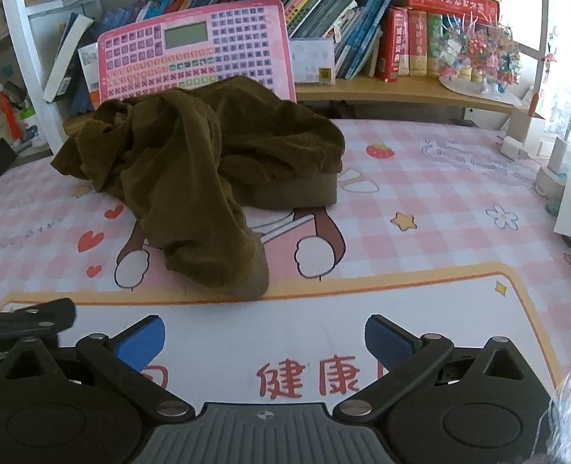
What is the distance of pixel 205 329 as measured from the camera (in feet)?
0.69

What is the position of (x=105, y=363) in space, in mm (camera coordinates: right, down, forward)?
(-46, 34, 66)

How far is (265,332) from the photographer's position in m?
0.21

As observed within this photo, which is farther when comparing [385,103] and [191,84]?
[385,103]

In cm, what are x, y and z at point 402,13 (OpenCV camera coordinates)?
(21.3, -38.4, 42.2)

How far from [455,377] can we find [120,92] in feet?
1.77

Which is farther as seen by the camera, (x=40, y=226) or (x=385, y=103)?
(x=385, y=103)

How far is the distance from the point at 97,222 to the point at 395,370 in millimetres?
344

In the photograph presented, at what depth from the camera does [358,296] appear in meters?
0.23

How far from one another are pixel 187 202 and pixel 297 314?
0.362 feet

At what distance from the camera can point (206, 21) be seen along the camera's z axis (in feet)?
1.31

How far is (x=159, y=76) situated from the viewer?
0.42 m

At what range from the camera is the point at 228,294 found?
231 millimetres

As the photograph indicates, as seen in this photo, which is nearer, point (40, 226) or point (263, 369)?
point (263, 369)

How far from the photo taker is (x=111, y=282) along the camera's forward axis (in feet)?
0.80

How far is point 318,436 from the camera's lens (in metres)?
0.05

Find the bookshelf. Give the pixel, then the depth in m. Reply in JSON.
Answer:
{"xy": [361, 45], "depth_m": 0.467}

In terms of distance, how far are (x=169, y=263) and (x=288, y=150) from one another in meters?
0.14
